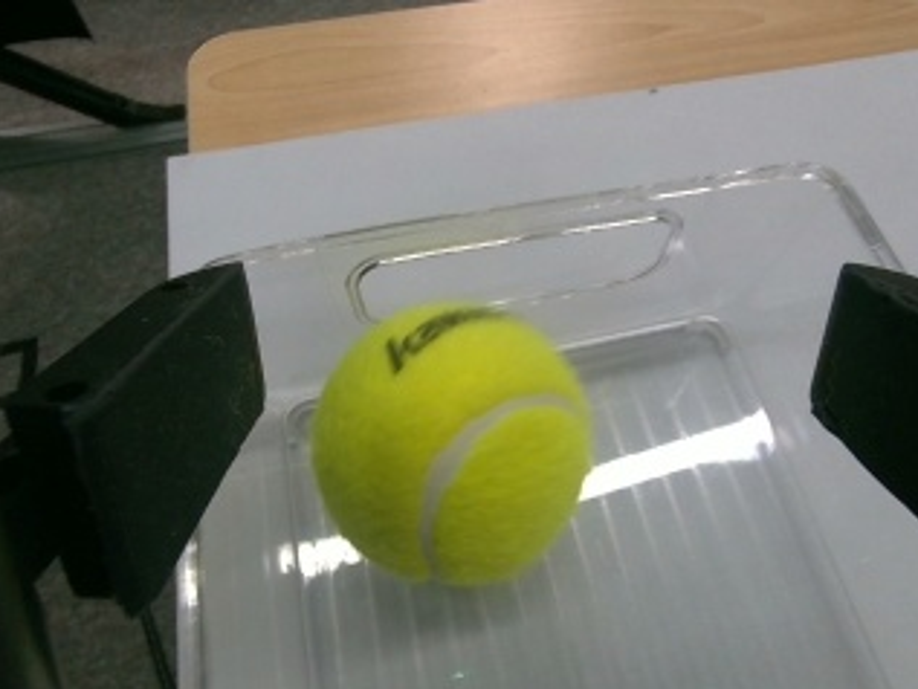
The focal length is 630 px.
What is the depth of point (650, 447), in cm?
19.7
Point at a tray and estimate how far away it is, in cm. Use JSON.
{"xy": [684, 600], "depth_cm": 17.7}
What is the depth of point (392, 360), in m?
0.135
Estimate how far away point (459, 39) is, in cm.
31.6
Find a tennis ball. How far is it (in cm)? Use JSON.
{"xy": [453, 424], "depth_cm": 12.8}
